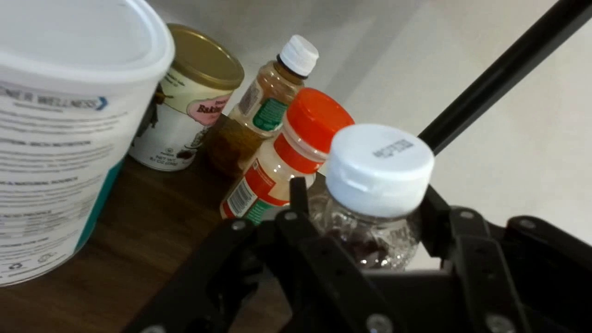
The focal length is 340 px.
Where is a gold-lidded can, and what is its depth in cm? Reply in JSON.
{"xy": [185, 101], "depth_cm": 24.8}
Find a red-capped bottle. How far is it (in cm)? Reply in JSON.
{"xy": [277, 171], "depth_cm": 25.1}
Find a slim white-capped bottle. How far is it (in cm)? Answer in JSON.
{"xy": [268, 101], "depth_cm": 28.7}
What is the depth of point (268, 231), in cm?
12.4
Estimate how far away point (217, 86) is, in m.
0.247
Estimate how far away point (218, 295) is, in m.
0.093
